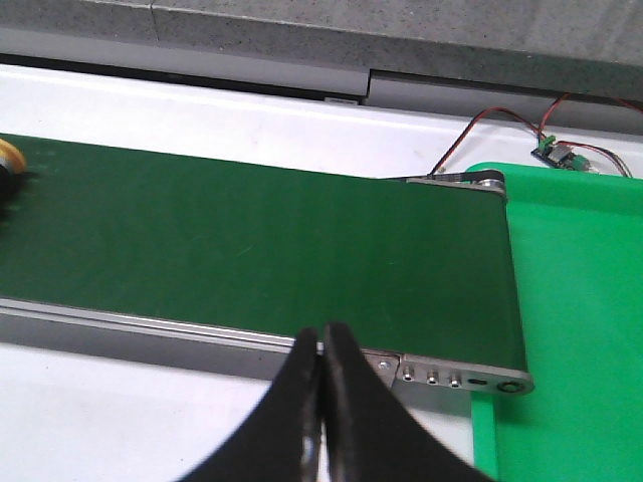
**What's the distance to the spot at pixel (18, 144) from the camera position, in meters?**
0.399 meters

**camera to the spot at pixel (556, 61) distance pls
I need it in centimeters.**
48.1 centimeters

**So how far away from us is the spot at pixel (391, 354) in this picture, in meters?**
0.301 meters

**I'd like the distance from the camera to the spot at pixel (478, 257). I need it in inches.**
13.8 inches

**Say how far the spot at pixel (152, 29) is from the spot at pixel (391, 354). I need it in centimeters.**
41.8 centimeters

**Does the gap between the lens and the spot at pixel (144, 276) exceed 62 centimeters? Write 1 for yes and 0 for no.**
0

